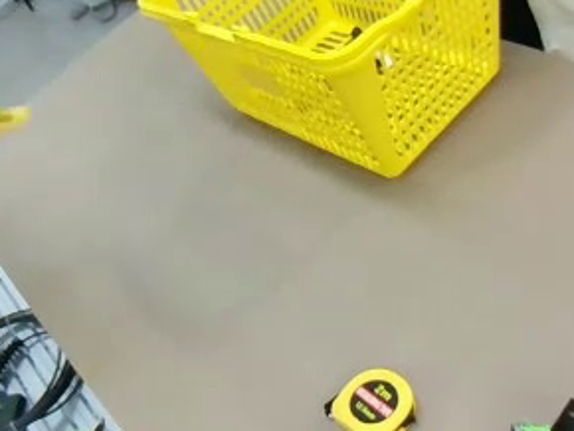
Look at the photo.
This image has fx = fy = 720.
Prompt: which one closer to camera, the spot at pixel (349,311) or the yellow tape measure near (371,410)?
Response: the yellow tape measure near (371,410)

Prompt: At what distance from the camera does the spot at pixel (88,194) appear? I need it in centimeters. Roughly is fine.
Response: around 90 centimetres

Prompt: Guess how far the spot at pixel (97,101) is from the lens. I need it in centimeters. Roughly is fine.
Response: around 105 centimetres

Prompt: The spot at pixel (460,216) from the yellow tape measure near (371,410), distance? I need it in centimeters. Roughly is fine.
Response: around 21 centimetres

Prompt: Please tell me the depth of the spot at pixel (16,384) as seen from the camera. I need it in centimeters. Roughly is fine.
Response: around 93 centimetres

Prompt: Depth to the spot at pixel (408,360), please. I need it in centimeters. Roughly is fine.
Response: around 57 centimetres

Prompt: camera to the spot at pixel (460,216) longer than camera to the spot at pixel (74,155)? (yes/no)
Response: no

